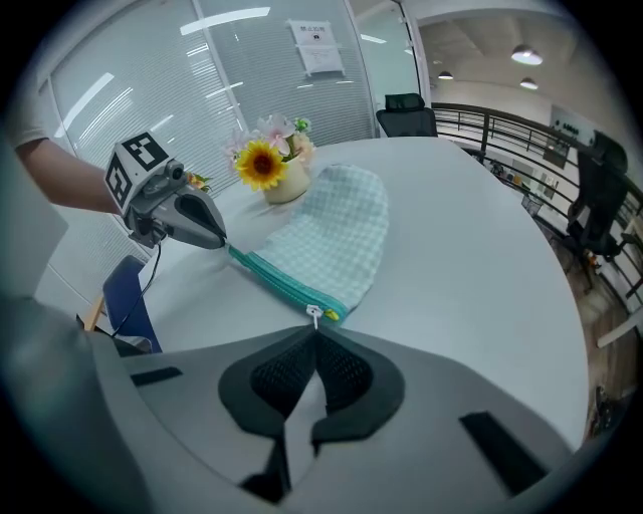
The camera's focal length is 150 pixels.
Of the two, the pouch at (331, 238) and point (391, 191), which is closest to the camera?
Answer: The pouch at (331, 238).
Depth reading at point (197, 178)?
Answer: 31.5 cm.
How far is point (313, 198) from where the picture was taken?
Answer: 19.6 cm.
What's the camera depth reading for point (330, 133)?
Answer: 99.4 cm.
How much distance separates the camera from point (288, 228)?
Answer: 20.1 cm.
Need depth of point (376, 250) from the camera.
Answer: 14.3 cm.
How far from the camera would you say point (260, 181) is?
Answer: 25.9 cm.
